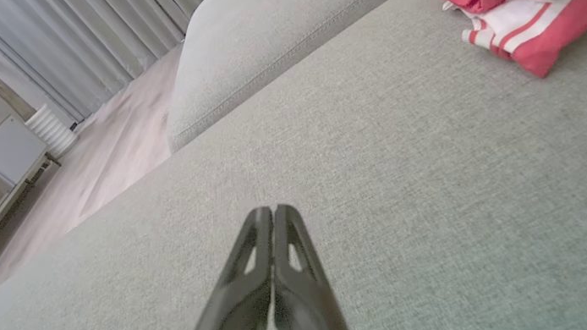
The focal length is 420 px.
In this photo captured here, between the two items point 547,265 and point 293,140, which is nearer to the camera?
point 547,265

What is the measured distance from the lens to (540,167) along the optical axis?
17.1cm

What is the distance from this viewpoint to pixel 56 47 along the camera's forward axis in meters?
3.604

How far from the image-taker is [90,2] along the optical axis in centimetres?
346.4

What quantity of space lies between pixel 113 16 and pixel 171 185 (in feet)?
12.150

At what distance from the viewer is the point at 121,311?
0.863 ft

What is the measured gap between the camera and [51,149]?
3.115 metres

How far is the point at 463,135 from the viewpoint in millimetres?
205

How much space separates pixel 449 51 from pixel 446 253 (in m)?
0.145

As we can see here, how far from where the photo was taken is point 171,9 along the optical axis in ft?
11.692

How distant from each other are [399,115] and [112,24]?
388.4 centimetres

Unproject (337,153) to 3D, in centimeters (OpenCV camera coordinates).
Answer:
(2.5, -0.7, 24.9)

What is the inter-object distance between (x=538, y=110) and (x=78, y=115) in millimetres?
4356

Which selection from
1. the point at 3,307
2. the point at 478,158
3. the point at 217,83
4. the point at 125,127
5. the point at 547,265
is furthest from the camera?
the point at 125,127

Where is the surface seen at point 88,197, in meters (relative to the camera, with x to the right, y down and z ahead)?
(-0.992, 0.157, 1.954)

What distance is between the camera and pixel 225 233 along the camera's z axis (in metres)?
0.256

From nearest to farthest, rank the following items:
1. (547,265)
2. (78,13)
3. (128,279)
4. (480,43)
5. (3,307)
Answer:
(547,265) → (480,43) → (128,279) → (3,307) → (78,13)

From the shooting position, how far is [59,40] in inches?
140.92

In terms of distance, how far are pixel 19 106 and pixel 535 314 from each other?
3791 mm

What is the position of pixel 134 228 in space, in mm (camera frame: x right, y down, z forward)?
(-135, 54, 346)

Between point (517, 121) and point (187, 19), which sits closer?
point (517, 121)

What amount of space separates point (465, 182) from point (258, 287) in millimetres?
136

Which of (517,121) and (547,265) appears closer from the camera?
(547,265)
